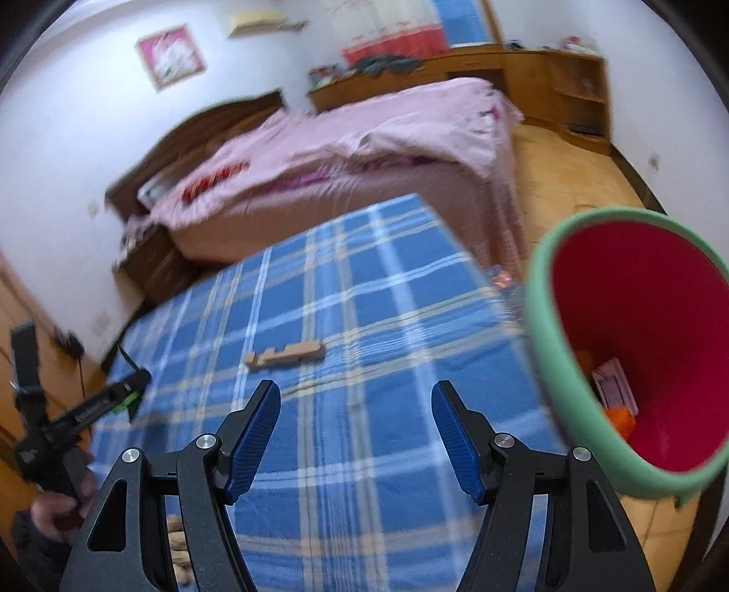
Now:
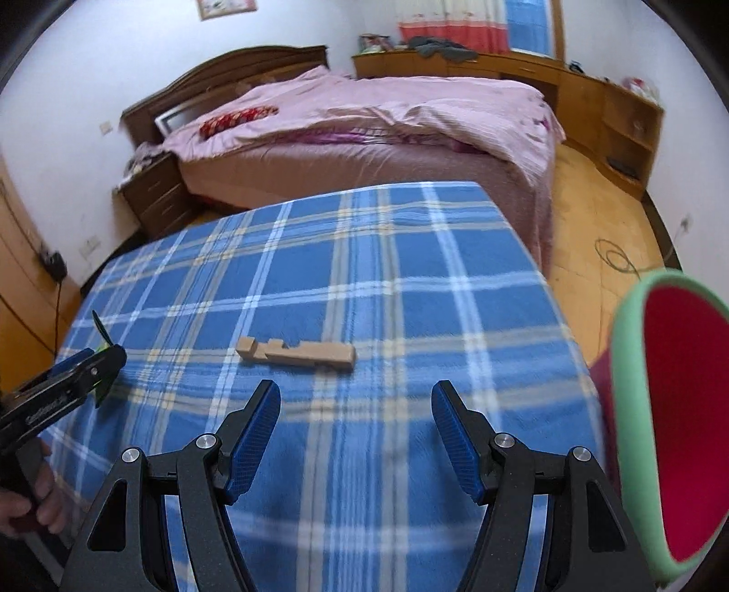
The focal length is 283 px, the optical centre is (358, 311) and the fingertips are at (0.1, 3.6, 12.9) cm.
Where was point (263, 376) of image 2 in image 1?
[263, 377]
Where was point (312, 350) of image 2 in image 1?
[295, 349]
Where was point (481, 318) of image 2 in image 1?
[414, 300]
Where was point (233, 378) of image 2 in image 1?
[244, 384]
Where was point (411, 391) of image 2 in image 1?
[365, 361]
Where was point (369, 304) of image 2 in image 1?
[331, 311]
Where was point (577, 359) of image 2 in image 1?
[498, 309]
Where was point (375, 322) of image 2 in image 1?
[337, 322]
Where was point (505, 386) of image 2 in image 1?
[436, 344]
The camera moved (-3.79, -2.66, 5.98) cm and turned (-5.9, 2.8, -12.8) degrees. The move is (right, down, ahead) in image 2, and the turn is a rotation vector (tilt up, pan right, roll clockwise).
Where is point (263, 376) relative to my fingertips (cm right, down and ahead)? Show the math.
Same point in image 1: (263, 377)
Lens distortion: small
Corrected for the turn = (263, 377) rotated by (5.9, -2.8, 12.8) degrees = (240, 324)
Shift in y = 324 - 376 = -52 px
Pixels from centre = 324 - 311 = 13 px
Depth = (focal length × move down - pixels from centre × move ahead) / shift = (283 × (-2.66) - 13 × 5.98) / (-52) = (-752.78 - 77.74) / (-52) = -830.52 / (-52) = 16.0 cm
Right of the camera ≈ -5.7 cm
Down from the camera ≈ 3.9 cm
Offset = (right, down, depth) - fingertips = (-5.7, 3.9, 16.0) - (0.1, 3.6, 12.9) = (-5.8, 0.3, 3.1) cm
Between the fingers? no
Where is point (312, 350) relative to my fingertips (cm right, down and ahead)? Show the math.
Same point in image 1: (295, 349)
Lens distortion: small
Corrected for the turn = (295, 349) rotated by (5.9, -2.8, 12.8) degrees = (277, 304)
Shift in y = 304 - 350 = -46 px
Pixels from centre = 304 - 311 = -7 px
Depth = (focal length × move down - pixels from centre × move ahead) / shift = (283 × (-2.66) - (-7) × 5.98) / (-46) = (-752.78 - (-41.86)) / (-46) = -710.92 / (-46) = 15.5 cm
Right of the camera = (x - centre x) × depth / focal length = (312 - 358) × 15.5 / 283 = -2.5 cm
Down from the camera = (y - centre y) × depth / focal length = (350 - 311) × 15.5 / 283 = 2.1 cm
Offset = (right, down, depth) - fingertips = (-2.5, 2.1, 15.5) - (0.1, 3.6, 12.9) = (-2.6, -1.5, 2.6) cm
Between the fingers? no
